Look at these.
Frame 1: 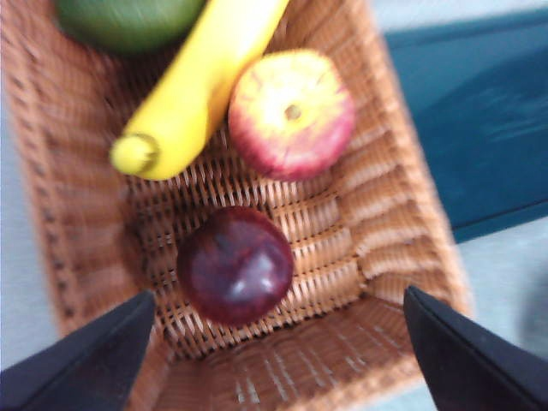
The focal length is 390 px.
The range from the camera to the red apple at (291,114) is 19.6 cm.
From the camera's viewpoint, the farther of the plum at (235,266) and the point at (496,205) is the point at (496,205).
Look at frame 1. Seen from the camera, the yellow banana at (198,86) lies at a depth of 20.6 cm.
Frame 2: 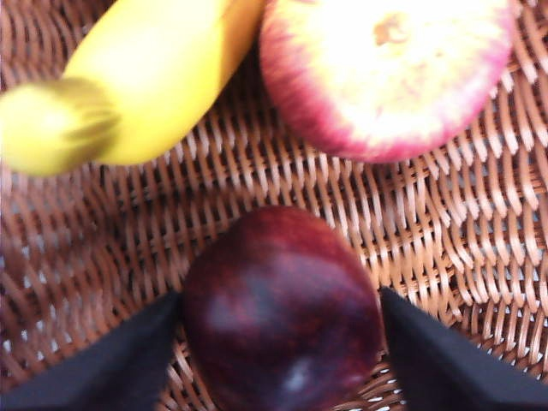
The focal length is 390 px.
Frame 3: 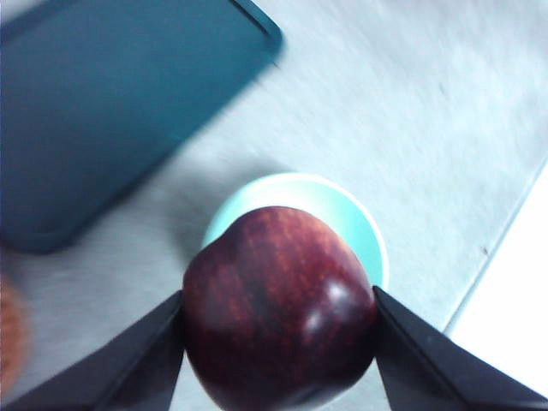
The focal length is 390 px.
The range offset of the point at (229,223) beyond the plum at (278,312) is 19.7 cm.
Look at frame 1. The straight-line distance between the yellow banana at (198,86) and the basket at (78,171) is 7.6 cm.
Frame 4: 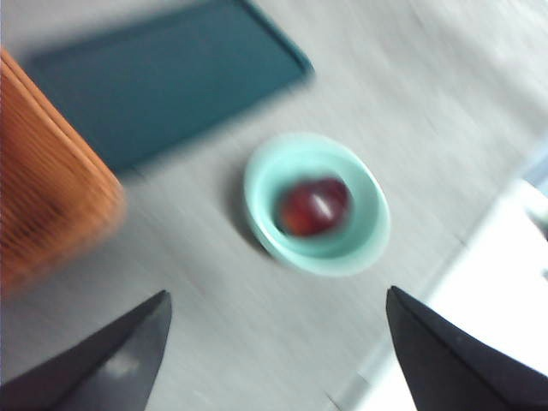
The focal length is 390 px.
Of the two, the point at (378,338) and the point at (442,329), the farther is the point at (378,338).
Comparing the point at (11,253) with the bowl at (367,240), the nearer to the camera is the point at (11,253).
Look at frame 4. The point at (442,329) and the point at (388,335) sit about 27.1 cm from each other.
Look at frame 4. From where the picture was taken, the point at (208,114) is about 38.0 cm away.
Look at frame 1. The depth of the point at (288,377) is 19.9 cm.
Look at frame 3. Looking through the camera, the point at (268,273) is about 9.9 cm away.
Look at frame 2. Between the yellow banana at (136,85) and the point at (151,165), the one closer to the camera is the yellow banana at (136,85).
